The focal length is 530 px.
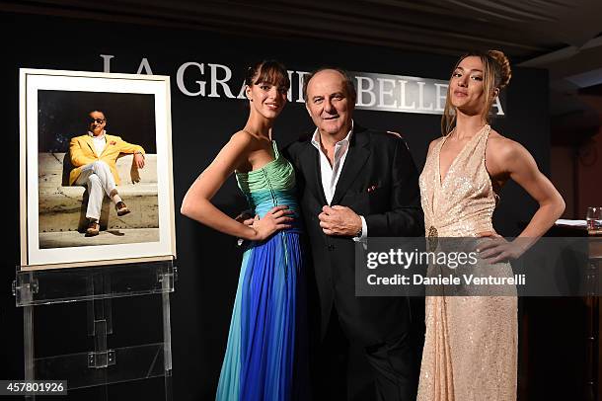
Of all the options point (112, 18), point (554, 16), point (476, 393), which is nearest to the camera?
point (476, 393)

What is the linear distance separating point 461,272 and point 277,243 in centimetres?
87

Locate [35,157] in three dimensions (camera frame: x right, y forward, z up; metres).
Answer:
(-1.16, 2.33, 0.19)

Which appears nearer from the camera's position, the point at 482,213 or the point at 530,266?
the point at 482,213

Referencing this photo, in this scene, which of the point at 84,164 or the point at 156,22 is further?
the point at 156,22

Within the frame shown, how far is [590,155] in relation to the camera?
367 centimetres

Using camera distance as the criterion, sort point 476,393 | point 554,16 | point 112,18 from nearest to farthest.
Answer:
1. point 476,393
2. point 112,18
3. point 554,16

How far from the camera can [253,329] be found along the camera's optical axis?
2.61m

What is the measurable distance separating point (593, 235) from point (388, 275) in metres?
1.32

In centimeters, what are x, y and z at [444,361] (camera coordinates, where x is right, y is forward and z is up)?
(67, 247, -75)

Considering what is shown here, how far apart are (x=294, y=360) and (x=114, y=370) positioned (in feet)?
2.79

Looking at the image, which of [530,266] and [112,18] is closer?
[112,18]

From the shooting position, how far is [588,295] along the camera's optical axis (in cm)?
316

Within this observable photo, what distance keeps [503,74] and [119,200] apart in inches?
74.1

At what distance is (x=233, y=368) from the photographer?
8.63 ft

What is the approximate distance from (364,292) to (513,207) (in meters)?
1.63

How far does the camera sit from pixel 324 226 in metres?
2.61

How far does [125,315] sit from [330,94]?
1.70 meters

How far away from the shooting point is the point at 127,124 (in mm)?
2511

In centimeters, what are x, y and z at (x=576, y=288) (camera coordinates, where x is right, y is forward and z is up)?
(170, 329, -54)

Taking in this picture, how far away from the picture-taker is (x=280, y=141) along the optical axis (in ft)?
10.8

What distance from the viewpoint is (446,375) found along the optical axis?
8.11 feet

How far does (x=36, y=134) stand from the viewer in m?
2.34
